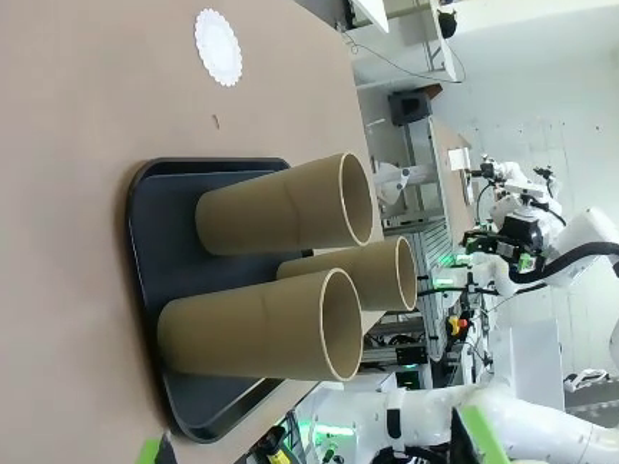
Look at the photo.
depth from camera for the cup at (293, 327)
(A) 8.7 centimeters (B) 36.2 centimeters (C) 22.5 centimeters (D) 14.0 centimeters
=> B
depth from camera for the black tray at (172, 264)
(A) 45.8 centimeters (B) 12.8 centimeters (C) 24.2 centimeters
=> A
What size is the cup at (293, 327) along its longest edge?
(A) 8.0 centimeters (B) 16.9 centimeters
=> B
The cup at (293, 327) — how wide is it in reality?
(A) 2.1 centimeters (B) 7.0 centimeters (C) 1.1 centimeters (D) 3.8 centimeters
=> B
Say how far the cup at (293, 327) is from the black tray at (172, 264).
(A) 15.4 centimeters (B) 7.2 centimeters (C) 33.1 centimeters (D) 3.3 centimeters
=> A
